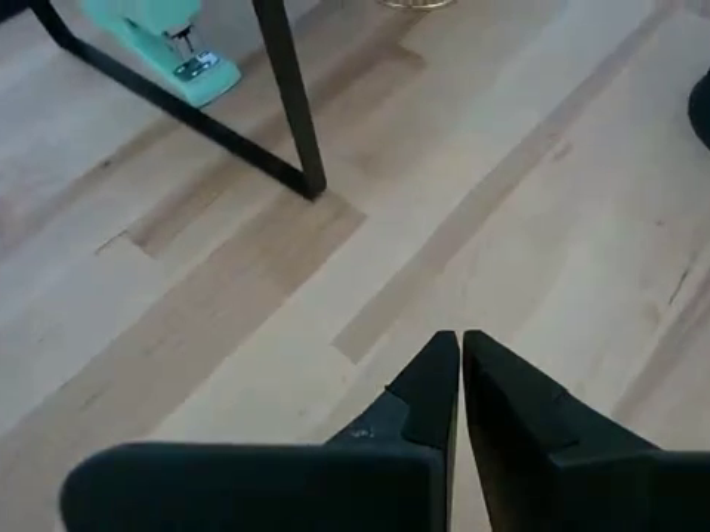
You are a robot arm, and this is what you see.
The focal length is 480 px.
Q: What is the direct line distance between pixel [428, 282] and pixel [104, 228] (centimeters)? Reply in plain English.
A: distance from pixel [428, 282] to pixel [104, 228] is roughly 16.2 centimeters
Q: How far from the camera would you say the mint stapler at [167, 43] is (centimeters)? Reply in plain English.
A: The picture puts the mint stapler at [167, 43] at a depth of 26.6 centimeters.
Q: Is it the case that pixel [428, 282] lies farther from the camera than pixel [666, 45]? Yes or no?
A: No.
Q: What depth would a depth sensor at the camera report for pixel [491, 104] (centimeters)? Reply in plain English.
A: Pixel [491, 104] is at a depth of 26.3 centimeters.
